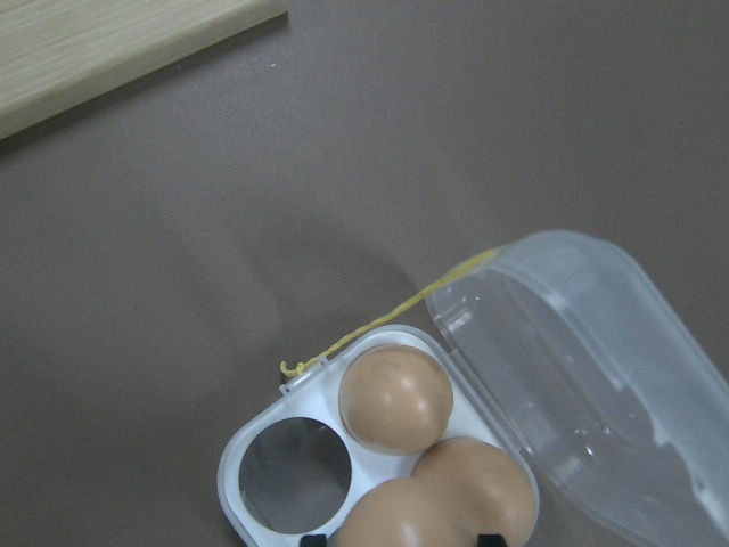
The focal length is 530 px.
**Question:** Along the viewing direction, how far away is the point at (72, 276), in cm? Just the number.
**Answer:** 22.5

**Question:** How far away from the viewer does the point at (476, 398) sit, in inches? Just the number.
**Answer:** 8.4

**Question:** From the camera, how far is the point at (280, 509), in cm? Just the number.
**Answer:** 22.0

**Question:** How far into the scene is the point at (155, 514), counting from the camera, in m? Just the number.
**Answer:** 0.215

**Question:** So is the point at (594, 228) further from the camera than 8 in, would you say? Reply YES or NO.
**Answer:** YES.

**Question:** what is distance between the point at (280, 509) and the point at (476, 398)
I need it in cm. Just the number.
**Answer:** 9.3

